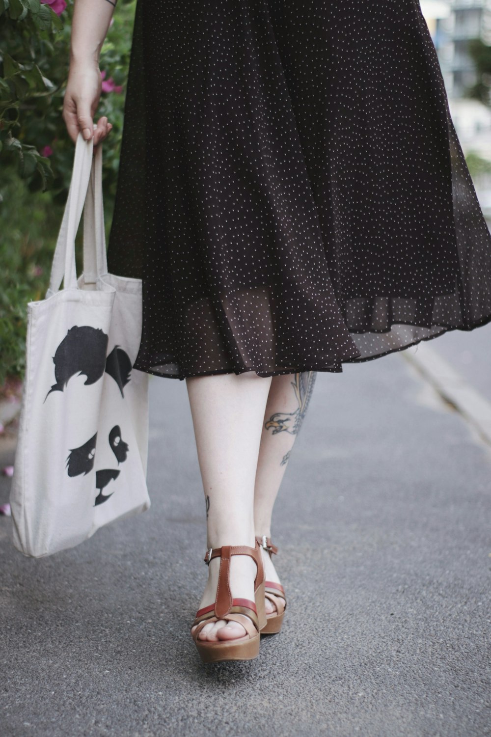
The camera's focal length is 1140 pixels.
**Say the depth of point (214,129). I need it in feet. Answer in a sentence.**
I'd estimate 5.4 feet.

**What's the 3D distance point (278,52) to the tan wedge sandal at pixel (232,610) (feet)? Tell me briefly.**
About 2.7 feet.

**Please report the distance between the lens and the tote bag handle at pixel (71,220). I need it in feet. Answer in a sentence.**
It's roughly 5.8 feet from the lens.

